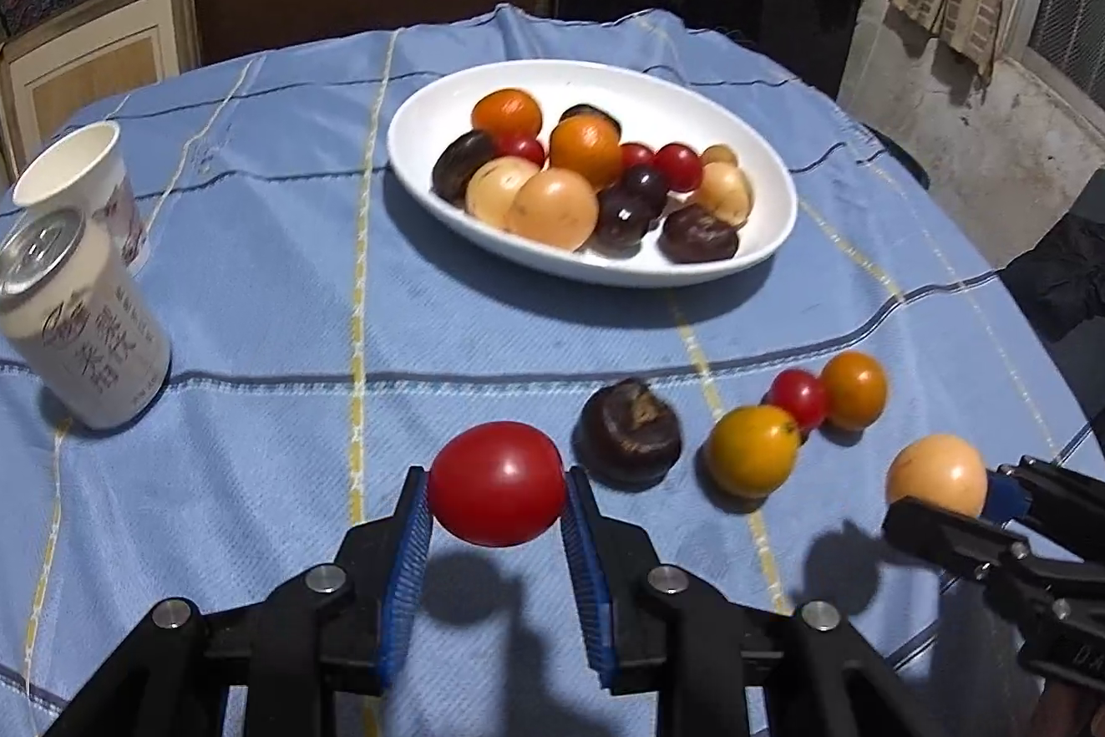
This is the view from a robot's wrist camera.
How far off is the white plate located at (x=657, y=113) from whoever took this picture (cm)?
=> approx. 36.0 centimetres
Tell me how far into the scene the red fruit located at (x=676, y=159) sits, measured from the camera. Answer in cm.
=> approx. 26.3 centimetres
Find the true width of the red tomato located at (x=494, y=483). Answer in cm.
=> approx. 3.1 centimetres
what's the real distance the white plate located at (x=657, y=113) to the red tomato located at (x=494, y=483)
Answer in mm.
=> approx. 359 millimetres
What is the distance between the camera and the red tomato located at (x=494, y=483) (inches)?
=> approx. 4.2 inches
